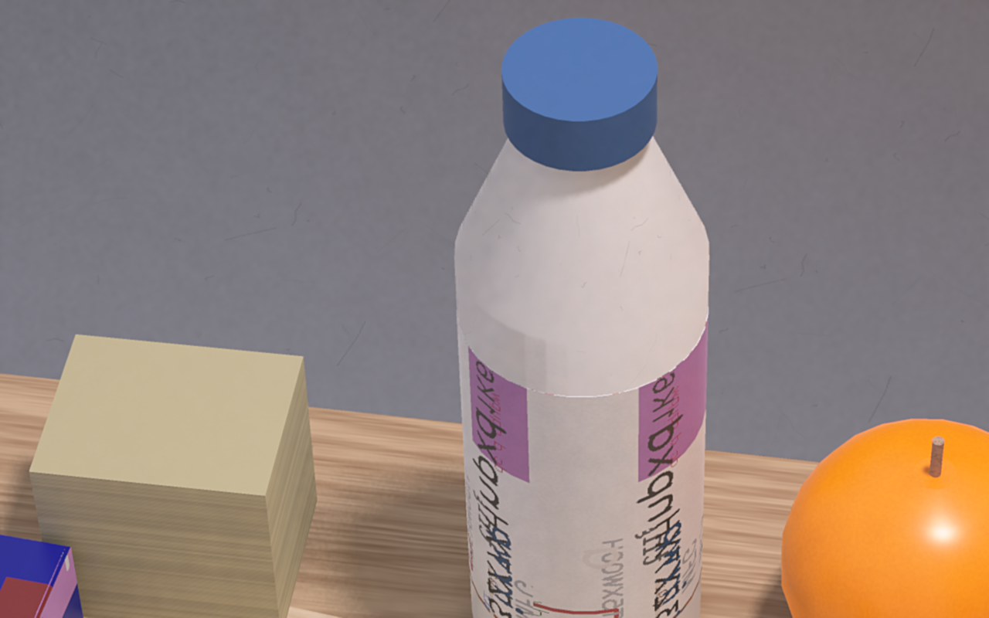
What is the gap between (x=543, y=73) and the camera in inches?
25.74

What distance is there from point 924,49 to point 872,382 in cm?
28.5

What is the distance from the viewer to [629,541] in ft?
2.350

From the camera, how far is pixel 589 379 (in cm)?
67.9

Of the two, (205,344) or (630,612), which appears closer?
(630,612)

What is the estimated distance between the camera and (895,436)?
0.727m

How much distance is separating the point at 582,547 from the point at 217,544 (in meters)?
0.084

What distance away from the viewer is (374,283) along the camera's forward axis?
1.961 m

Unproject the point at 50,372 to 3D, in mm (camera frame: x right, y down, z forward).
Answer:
(-250, 36, 1919)

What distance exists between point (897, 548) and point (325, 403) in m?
1.202

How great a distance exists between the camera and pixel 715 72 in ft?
6.830

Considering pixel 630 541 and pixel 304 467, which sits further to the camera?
pixel 304 467

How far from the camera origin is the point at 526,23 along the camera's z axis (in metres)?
2.118

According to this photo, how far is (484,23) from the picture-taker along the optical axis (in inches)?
83.45

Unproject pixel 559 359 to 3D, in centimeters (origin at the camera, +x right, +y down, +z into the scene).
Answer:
(1.3, 1.0, 67.5)

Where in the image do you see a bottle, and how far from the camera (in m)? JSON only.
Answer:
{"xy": [582, 343], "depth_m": 0.671}

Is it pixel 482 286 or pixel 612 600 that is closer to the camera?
pixel 482 286

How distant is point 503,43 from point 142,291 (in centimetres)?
29.6
